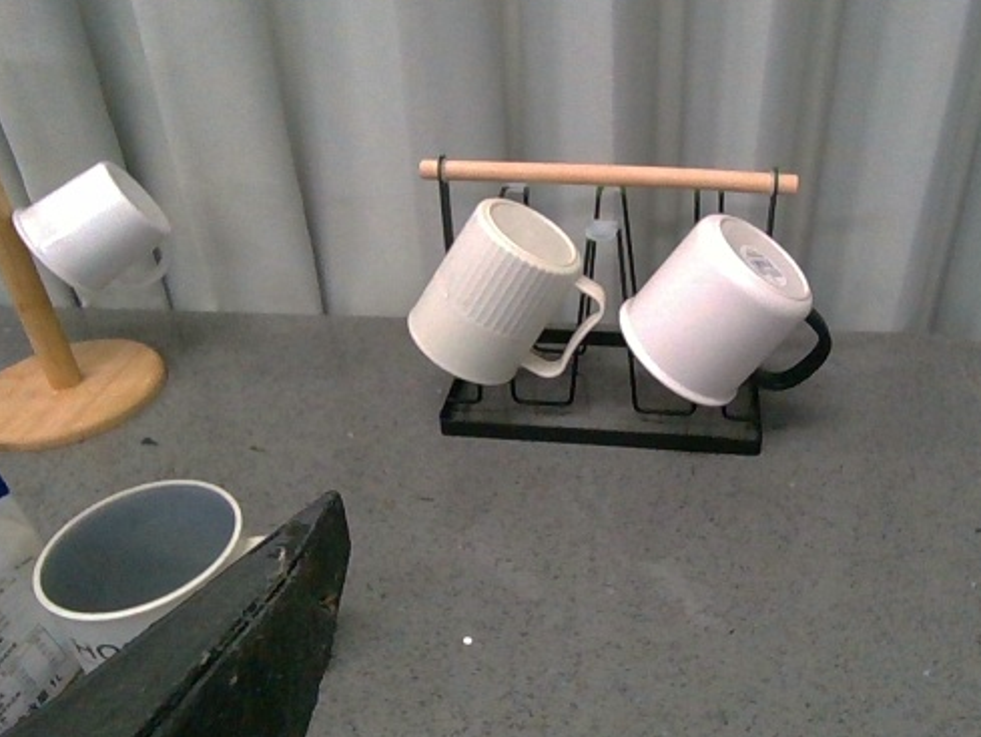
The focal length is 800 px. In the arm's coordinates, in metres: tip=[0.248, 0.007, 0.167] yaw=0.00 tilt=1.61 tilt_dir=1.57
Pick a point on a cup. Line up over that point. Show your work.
Cup: pixel (135, 553)
Where the gripper would land: below the picture
Offset right in the picture ~ -0.234 m
Offset up in the picture ~ 0.209 m
Picture right, in the arm's axes = (cos(yaw), sin(yaw)) = (cos(0.00), sin(0.00)) = (1.000, 0.000)
Picture up, in the arm's axes = (-sin(yaw), cos(yaw)) = (0.000, 1.000)
Move = offset right * picture right + offset up * picture up = -0.234 * (1.000, 0.000) + 0.209 * (0.000, 1.000) = (-0.234, 0.209) m
Target = tip + move = (0.248, 0.007) + (-0.234, 0.209) = (0.014, 0.216) m
Length of the move = sqrt((-0.234)**2 + 0.209**2) = 0.314 m
Lined up before moving (within 0.02 m)? 0.314 >= 0.02, so no
